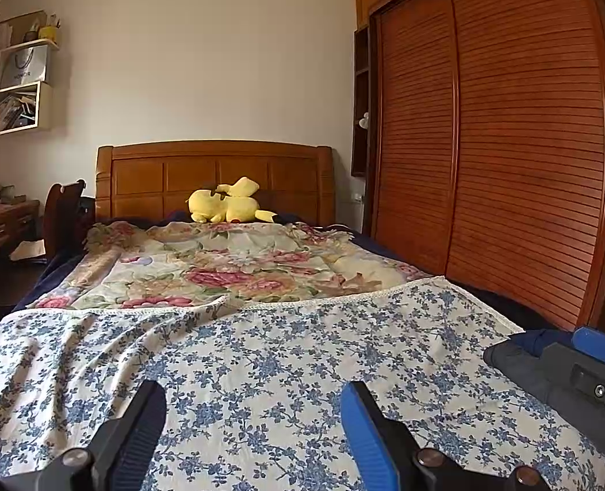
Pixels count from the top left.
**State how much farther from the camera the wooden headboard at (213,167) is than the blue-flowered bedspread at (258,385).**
About 55.5 in.

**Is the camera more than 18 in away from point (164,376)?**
Yes.

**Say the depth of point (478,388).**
23.5 in.

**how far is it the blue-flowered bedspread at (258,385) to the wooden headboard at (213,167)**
Close to 64.6 in.

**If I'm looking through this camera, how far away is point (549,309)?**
It's 33.6 in away.

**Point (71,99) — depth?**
67.6 in or so.

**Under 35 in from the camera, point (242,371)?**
Yes.

